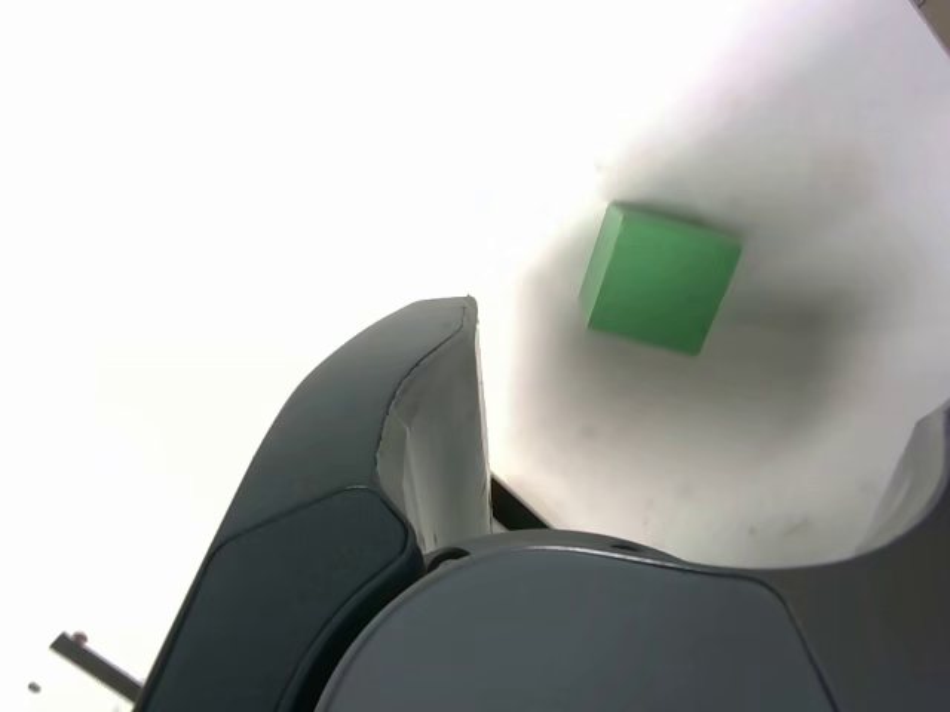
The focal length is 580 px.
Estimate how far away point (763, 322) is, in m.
0.232
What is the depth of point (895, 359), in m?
0.232
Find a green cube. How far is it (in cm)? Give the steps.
Location: (661, 279)
Endpoints: (639, 341), (676, 217)
Apparent span = √((676 - 639)² + (341 - 217)²) = 129 px
True span ≈ 4.3 cm
Depth = focal length · true span / apparent span = 580 · 4.3 / 129 = 19.3 cm
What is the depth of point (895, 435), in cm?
24.3
